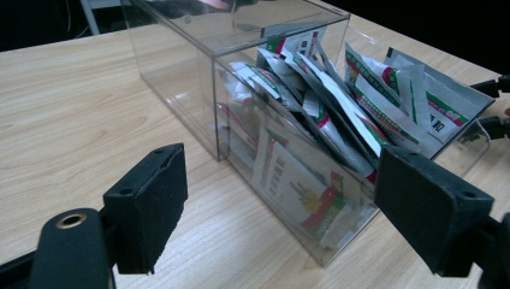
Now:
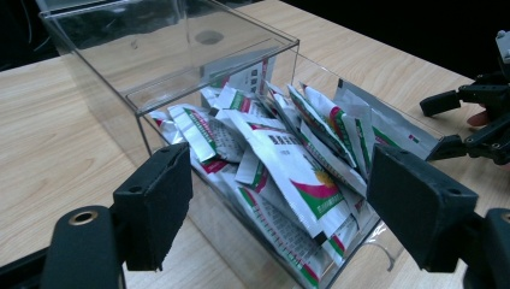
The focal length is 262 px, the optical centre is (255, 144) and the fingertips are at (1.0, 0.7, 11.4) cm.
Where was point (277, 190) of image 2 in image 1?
[339, 127]
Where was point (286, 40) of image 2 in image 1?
[336, 14]
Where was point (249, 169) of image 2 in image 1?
[314, 106]
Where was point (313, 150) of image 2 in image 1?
[367, 102]
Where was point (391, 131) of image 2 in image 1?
[442, 91]
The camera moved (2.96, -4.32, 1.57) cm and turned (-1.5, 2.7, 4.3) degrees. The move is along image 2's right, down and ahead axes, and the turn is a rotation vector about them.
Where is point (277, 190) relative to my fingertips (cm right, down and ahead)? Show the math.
In image 1: (339, 127)
Lens distortion: small
With the camera's turn undone = (339, 127) rotated by (1.5, -2.7, -4.3) degrees = (324, 115)
Parallax in y = 115 - 190 = -75 px
Pixels from centre = 115 - 144 = -29 px
Depth = (focal length * move down - pixels from centre * move ahead) / parallax = (262 * (-4.32) - (-29) * 1.57) / (-75) = (-1131.84 - (-45.53)) / (-75) = -1086.31 / (-75) = 14.5 cm
Right of the camera = (x - centre x) * depth / focal length = (277 - 255) * 14.5 / 262 = 1.2 cm
Down from the camera = (y - centre y) * depth / focal length = (190 - 144) * 14.5 / 262 = 2.5 cm
From the fingertips = (right, down, depth) - fingertips = (1.2, 2.5, 14.5) - (1.0, 0.7, 11.4) = (0.2, 1.8, 3.1) cm
Would the fingertips close on that exact spot? no
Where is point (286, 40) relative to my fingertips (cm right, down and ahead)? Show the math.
In image 1: (336, 14)
Lens distortion: small
With the camera's turn undone = (336, 14) rotated by (1.5, -2.7, -4.3) degrees = (313, 2)
Parallax in y = 2 - 40 = -38 px
Pixels from centre = 2 - 144 = -142 px
Depth = (focal length * move down - pixels from centre * move ahead) / parallax = (262 * (-4.32) - (-142) * 1.57) / (-38) = (-1131.84 - (-222.94)) / (-38) = -908.9 / (-38) = 23.9 cm
Right of the camera = (x - centre x) * depth / focal length = (286 - 255) * 23.9 / 262 = 2.8 cm
Down from the camera = (y - centre y) * depth / focal length = (40 - 144) * 23.9 / 262 = -9.5 cm
From the fingertips = (right, down, depth) - fingertips = (2.8, -9.5, 23.9) - (1.0, 0.7, 11.4) = (1.8, -10.2, 12.5) cm
Would the fingertips close on that exact spot? no
